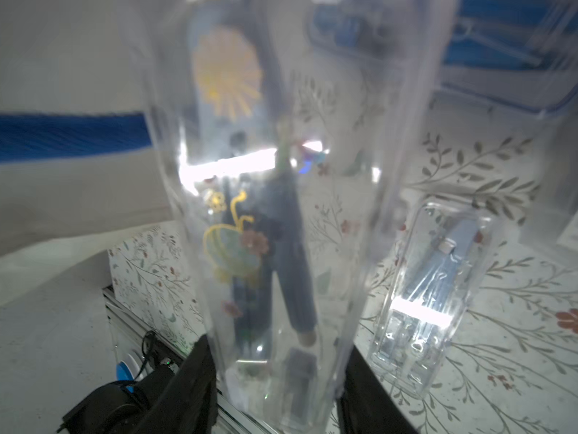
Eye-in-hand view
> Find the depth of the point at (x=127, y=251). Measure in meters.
0.466 meters
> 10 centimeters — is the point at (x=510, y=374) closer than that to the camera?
nope
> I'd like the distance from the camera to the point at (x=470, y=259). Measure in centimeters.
16.8 centimeters
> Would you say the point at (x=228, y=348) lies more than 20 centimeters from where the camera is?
nope
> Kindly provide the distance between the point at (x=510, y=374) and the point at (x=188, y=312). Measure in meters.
0.379 meters
